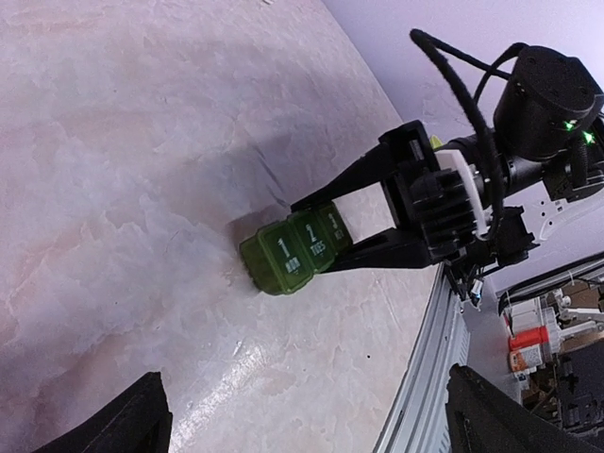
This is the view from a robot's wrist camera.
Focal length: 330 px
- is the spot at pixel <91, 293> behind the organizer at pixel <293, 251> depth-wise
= no
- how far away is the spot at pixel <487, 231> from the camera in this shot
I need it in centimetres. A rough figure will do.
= 15
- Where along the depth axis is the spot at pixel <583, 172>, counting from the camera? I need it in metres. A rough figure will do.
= 0.21
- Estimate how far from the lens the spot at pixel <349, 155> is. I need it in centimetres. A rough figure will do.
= 38
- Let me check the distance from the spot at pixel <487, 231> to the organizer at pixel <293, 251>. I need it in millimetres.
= 111
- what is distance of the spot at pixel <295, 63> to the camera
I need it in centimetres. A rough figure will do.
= 37
